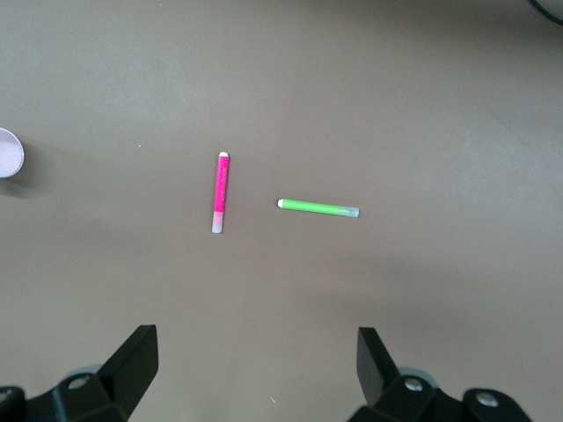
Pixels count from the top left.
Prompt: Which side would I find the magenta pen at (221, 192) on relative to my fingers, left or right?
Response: To bring the tool in line with the magenta pen at (221, 192), nudge it left.

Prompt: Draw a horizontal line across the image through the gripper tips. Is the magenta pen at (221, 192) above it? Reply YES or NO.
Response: YES.

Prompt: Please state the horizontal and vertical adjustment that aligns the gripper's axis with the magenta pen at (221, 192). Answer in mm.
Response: The in-plane displacement from the gripper axis to the magenta pen at (221, 192) amounts to 88 millimeters to the left and 45 millimeters up.

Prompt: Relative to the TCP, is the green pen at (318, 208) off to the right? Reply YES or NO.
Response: YES

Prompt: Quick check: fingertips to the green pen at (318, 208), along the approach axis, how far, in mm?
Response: The axial distance from the jaws to the green pen at (318, 208) is 405 millimeters.

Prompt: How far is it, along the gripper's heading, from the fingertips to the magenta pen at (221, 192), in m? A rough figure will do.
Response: Moving straight along its axis, the tool tip reaches the level of the magenta pen at (221, 192) after 0.40 meters.

